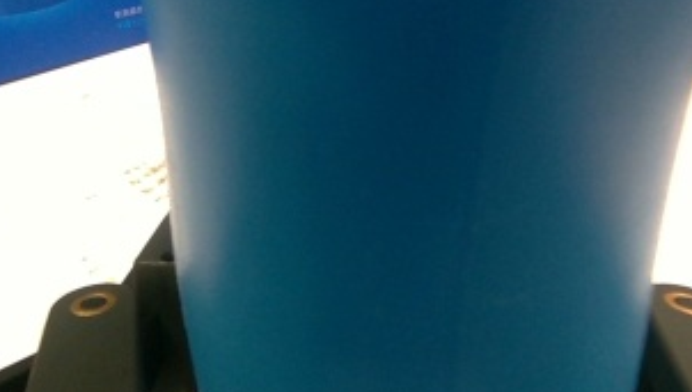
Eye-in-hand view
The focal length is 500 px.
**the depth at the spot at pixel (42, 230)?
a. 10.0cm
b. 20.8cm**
b

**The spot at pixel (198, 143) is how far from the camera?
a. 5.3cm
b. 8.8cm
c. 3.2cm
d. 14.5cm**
a

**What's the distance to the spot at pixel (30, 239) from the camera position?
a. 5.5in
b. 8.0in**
b

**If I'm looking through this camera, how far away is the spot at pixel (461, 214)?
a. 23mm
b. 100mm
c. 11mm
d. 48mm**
d

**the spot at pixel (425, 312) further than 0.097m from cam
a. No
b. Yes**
a

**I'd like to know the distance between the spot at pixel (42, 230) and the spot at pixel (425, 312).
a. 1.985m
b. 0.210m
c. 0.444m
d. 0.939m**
b

